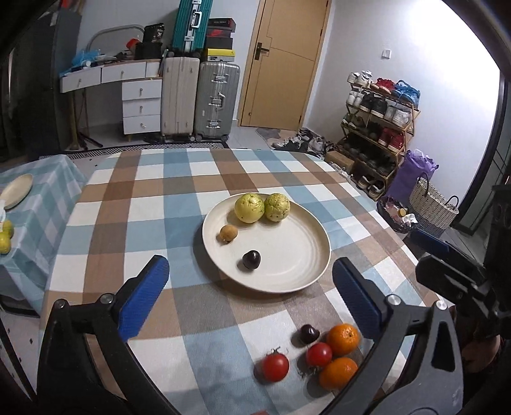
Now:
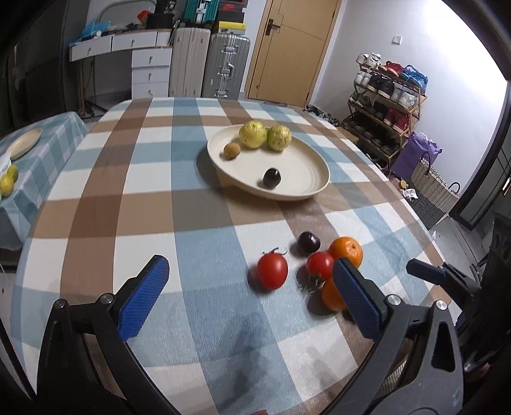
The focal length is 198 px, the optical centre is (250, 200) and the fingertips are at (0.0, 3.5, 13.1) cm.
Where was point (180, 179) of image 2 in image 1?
[179, 272]
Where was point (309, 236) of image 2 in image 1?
[309, 329]
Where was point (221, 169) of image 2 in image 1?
[219, 266]
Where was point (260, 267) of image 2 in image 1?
[264, 365]
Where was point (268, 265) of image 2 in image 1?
[271, 364]
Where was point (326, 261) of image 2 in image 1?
[324, 352]
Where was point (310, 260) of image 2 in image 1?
[310, 351]
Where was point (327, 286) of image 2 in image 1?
[325, 371]
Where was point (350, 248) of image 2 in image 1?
[347, 337]
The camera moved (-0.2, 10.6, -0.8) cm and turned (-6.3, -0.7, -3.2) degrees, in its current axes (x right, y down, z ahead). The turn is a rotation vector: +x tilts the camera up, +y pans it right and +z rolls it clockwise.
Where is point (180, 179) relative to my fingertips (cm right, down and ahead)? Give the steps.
Match in image 1: (179, 272)
Lens distortion: too large to triangulate
Depth by eye ≈ 28.8 cm
Right of the camera ≈ -10.7 cm
Down from the camera ≈ -3.2 cm
From the fingertips = (right, down, depth) - fingertips = (-10.7, -3.2, 28.8) - (0.0, 3.5, 13.1) = (-10.7, -6.7, 15.7) cm
Between the fingers? no
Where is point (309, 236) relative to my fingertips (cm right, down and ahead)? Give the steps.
Match in image 1: (309, 329)
Lens distortion: too large to triangulate
Depth by eye ≈ 23.2 cm
Right of the camera ≈ 7.2 cm
Down from the camera ≈ 4.4 cm
From the fingertips = (right, down, depth) - fingertips = (7.2, 4.4, 23.2) - (0.0, 3.5, 13.1) = (7.2, 0.9, 10.1) cm
Between the fingers? no
